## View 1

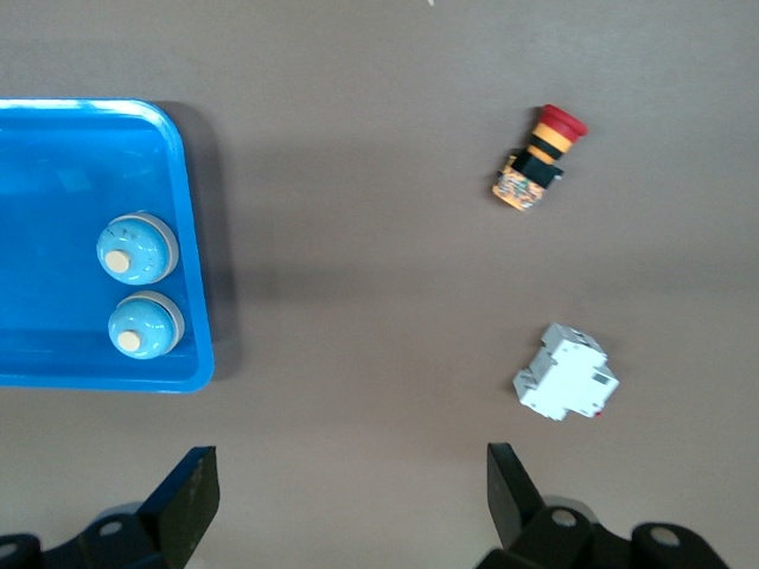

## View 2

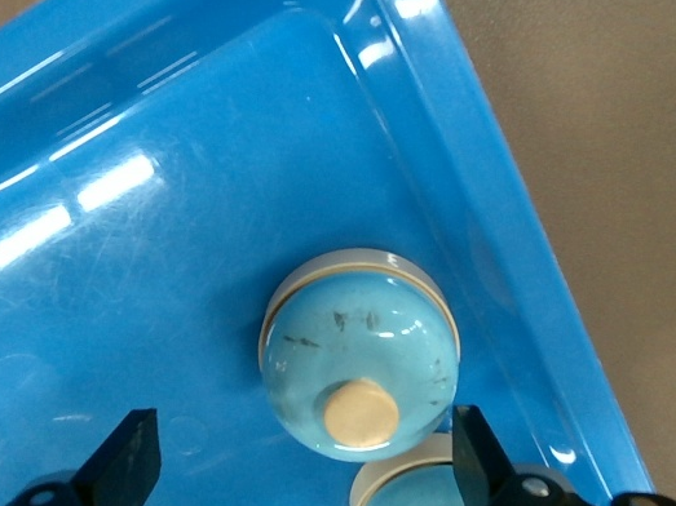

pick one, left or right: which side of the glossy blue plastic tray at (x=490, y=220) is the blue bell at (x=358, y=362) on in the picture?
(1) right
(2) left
2

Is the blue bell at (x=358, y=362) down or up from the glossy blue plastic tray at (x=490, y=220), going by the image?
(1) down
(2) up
1

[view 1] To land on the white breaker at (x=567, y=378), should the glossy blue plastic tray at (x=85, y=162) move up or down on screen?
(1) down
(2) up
1

